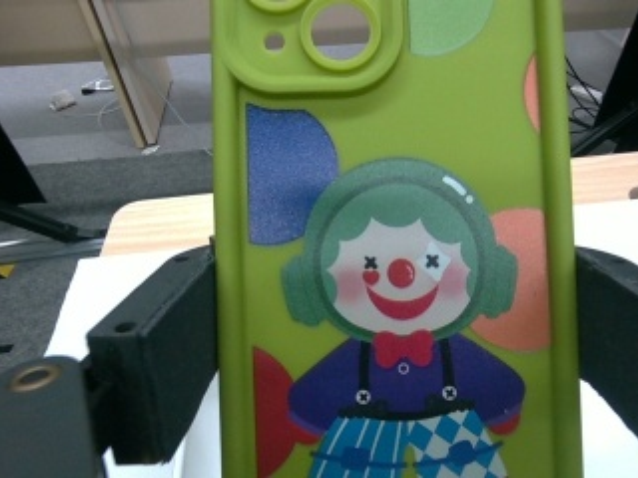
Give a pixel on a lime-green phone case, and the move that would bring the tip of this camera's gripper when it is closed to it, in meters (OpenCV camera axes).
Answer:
(393, 200), offset (-0.005, -0.015, -0.030)

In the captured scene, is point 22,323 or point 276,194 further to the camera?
point 22,323

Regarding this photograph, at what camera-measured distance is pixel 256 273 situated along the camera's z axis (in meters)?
0.086

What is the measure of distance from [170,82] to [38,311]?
1.323m

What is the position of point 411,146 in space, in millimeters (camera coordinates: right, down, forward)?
(18, -18, 83)

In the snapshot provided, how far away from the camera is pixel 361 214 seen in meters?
0.083

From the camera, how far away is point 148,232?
42.8cm

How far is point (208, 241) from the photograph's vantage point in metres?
0.413

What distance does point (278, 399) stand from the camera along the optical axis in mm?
85

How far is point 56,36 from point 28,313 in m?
0.857

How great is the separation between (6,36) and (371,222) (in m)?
1.713

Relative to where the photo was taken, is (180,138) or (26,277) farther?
(180,138)

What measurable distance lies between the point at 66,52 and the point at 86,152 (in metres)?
0.370

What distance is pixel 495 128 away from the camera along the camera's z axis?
8.2 cm

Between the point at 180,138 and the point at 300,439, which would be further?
the point at 180,138

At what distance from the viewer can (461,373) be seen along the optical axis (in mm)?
82

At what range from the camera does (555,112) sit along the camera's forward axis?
0.262ft

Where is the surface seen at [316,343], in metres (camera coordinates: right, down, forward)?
(0.000, 0.020, 0.085)
